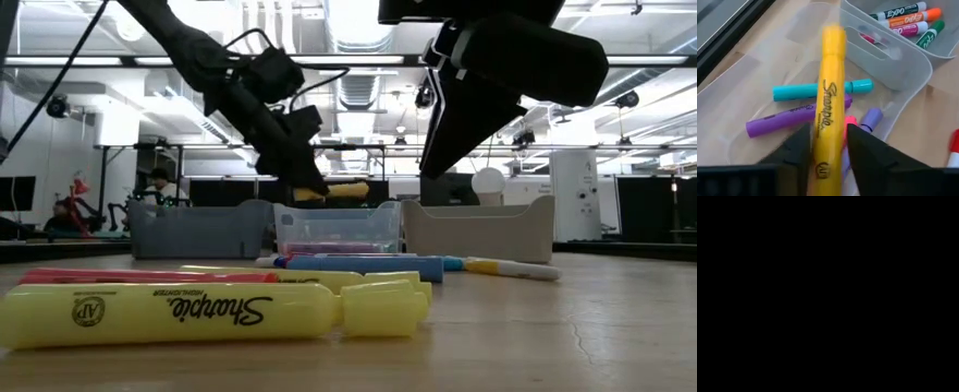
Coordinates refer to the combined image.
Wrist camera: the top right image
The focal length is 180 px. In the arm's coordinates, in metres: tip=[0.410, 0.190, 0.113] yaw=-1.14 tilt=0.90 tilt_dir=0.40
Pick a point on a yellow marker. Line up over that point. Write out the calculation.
Yellow marker: pixel (829, 81)
Spot straight below the gripper: (831, 130)
Offset right in the image ≈ -0.001 m
Offset up in the image ≈ 0.026 m
Image right, in the arm's axes = (cos(yaw), sin(yaw)) = (cos(-1.14), sin(-1.14)) = (0.418, -0.909)
Image up, in the arm's axes = (-sin(yaw), cos(yaw)) = (0.909, 0.418)
Move = offset right × image right + offset up × image up = -0.001 × (0.418, -0.909) + 0.026 × (0.909, 0.418) = (0.023, 0.012) m
Target = tip + move = (0.410, 0.190) + (0.023, 0.012) = (0.433, 0.202) m
Length of the move = √(0.023² + 0.012²) = 0.026 m
Lined up before moving (within 0.02 m)? 0.026 ≥ 0.02, so no
